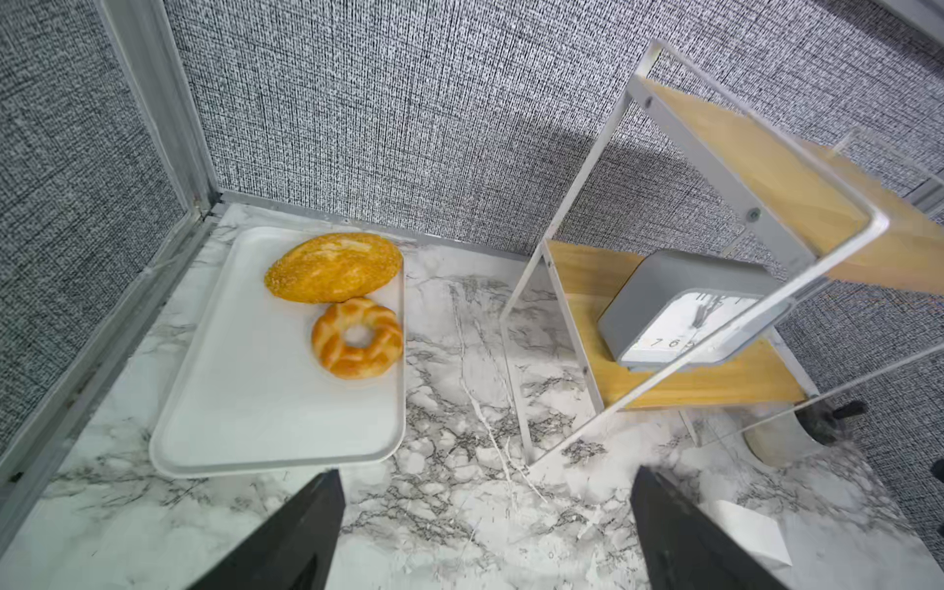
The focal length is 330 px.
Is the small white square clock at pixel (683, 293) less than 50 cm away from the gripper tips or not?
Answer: Yes
